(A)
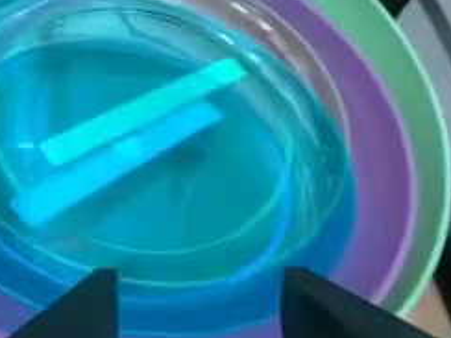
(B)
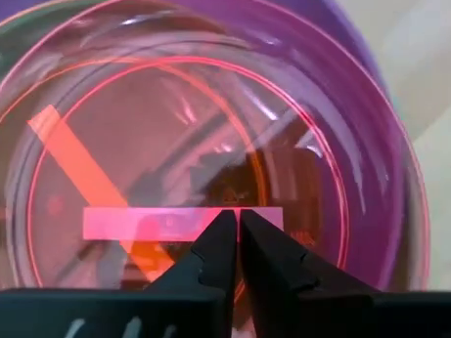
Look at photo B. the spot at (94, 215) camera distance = 0.126 metres
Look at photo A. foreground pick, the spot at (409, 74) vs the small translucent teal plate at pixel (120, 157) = The small translucent teal plate at pixel (120, 157)
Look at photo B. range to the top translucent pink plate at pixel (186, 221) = 0.121 metres
